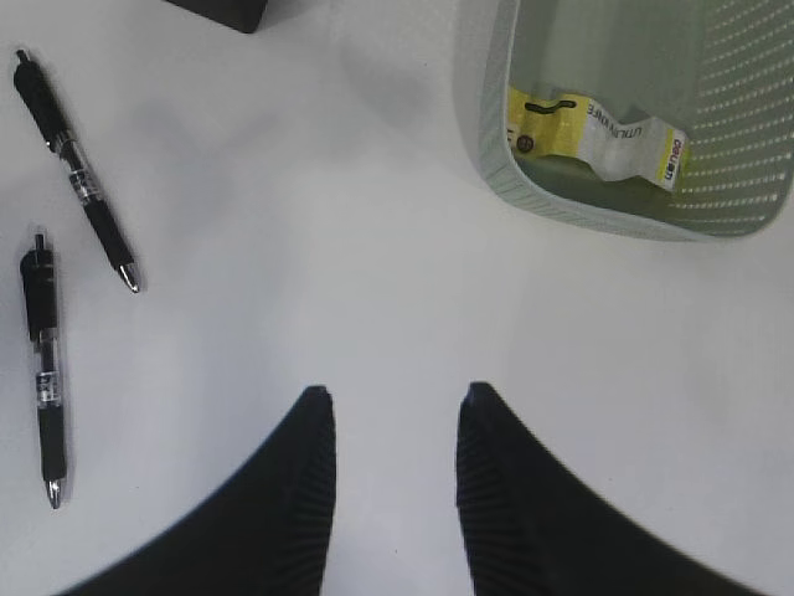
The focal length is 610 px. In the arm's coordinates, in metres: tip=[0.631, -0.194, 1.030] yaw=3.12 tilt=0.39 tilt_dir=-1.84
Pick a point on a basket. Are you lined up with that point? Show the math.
Basket: at (496, 149)
Going straight down, the gripper lands at: (345, 298)
Gap right in the image ≈ 0.072 m
Gap up in the image ≈ 0.079 m
Image right, in the arm's axes = (cos(yaw), sin(yaw)) = (cos(3.12), sin(3.12)) = (-1.000, 0.022)
Image up, in the arm's axes = (-sin(yaw), cos(yaw)) = (-0.022, -1.000)
Move = gap right × image right + gap up × image up = 0.072 × (-1.000, 0.022) + 0.079 × (-0.022, -1.000) = (-0.074, -0.077) m
Goal = tip + move = (0.631, -0.194) + (-0.074, -0.077) = (0.557, -0.271) m
Length of the move = √((-0.074)² + (-0.077)²) = 0.107 m
Lined up (within 0.02 m)? 0.107 ≥ 0.02, so no
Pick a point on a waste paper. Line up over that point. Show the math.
Waste paper: at (596, 130)
Going straight down, the gripper lands at: (345, 298)
Gap right in the image ≈ 0.147 m
Gap up in the image ≈ 0.097 m
Image right, in the arm's axes = (cos(yaw), sin(yaw)) = (cos(3.12), sin(3.12)) = (-1.000, 0.022)
Image up, in the arm's axes = (-sin(yaw), cos(yaw)) = (-0.022, -1.000)
Move = gap right × image right + gap up × image up = 0.147 × (-1.000, 0.022) + 0.097 × (-0.022, -1.000) = (-0.149, -0.094) m
Goal = tip + move = (0.631, -0.194) + (-0.149, -0.094) = (0.482, -0.288) m
Length of the move = √((-0.149)² + (-0.094)²) = 0.176 m
Lined up already (within 0.02 m)? 0.176 ≥ 0.02, so no
